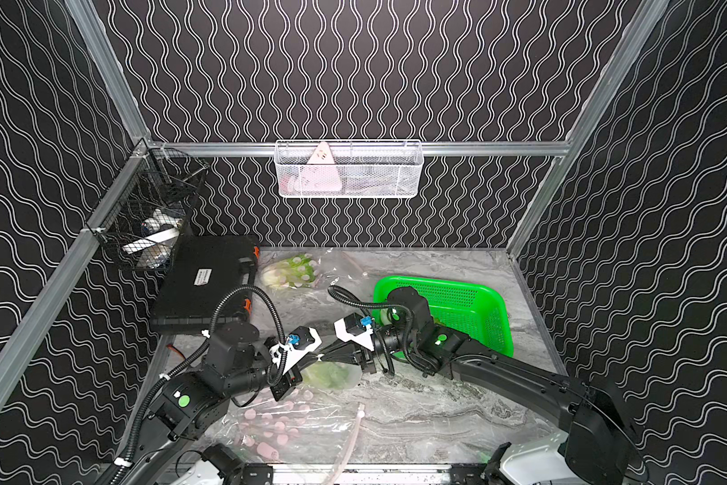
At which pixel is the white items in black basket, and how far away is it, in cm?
(160, 231), 76.7 cm
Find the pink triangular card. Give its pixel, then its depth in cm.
(321, 173), 88.2 cm
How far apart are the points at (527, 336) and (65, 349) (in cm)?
116.6
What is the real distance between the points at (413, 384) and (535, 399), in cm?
46.1
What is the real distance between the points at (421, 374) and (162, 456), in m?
0.680
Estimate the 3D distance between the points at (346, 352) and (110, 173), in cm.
72.6
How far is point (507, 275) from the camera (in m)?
1.156
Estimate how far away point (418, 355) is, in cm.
59.3
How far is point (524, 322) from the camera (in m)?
1.039
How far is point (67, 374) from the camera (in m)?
0.680
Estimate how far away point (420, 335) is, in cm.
59.8
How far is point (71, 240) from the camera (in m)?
0.692
